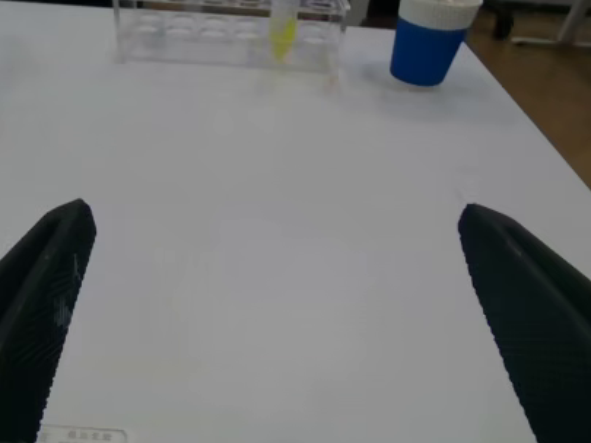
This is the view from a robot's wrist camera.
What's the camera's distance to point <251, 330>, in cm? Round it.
Around 26 centimetres

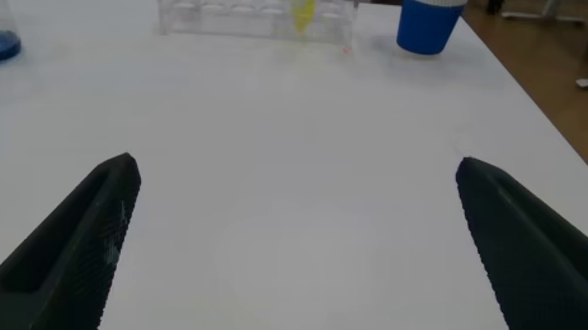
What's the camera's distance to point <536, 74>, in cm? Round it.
Around 222 centimetres

